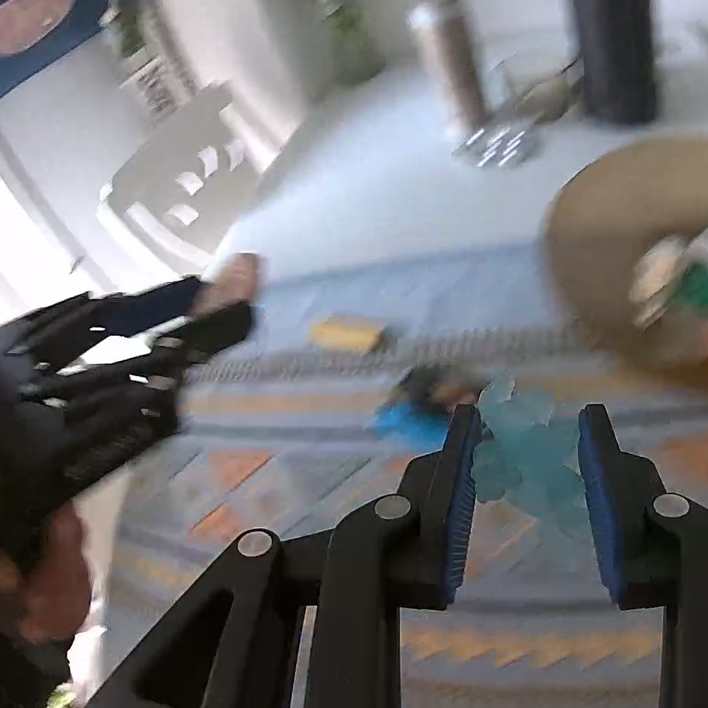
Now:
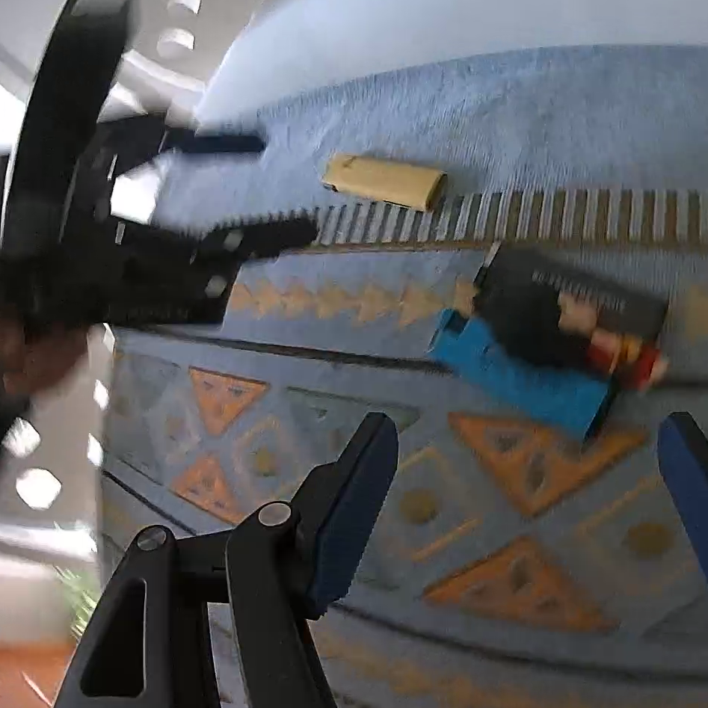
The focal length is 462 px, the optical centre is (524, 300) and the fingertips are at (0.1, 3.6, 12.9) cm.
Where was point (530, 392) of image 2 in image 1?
[430, 433]
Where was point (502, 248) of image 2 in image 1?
[414, 364]
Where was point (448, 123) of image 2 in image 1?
[386, 300]
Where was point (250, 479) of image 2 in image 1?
[256, 516]
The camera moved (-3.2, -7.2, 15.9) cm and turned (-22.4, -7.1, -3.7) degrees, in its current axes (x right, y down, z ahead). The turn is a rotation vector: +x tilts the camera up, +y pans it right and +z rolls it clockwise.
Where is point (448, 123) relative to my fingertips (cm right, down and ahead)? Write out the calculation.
In image 1: (386, 300)
Lens distortion: too large to triangulate
Estimated depth ≈ 24.7 cm
Right of the camera ≈ -4.3 cm
Down from the camera ≈ -10.1 cm
From the fingertips = (right, down, depth) − fingertips = (-4.3, -10.1, 24.7) − (0.1, 3.6, 12.9) = (-4.4, -13.7, 11.8) cm
Is that point where the fingertips would close? no
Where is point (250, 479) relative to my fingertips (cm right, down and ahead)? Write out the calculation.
In image 1: (256, 516)
Lens distortion: too large to triangulate
Estimated depth ≈ 21.1 cm
Right of the camera ≈ -15.3 cm
Down from the camera ≈ 10.0 cm
From the fingertips = (right, down, depth) − fingertips = (-15.3, 10.0, 21.1) − (0.1, 3.6, 12.9) = (-15.4, 6.4, 8.2) cm
Is that point where the fingertips would close? no
